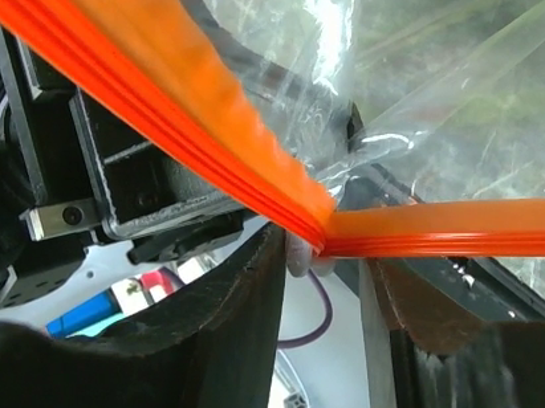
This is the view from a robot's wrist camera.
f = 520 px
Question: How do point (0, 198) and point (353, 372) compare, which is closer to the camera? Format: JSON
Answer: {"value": "point (0, 198)"}

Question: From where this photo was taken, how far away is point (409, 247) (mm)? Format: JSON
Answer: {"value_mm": 115}

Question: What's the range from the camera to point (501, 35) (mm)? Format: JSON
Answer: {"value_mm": 211}

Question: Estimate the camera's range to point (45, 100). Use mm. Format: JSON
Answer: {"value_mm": 184}

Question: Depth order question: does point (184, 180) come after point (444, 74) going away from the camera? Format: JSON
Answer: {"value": false}

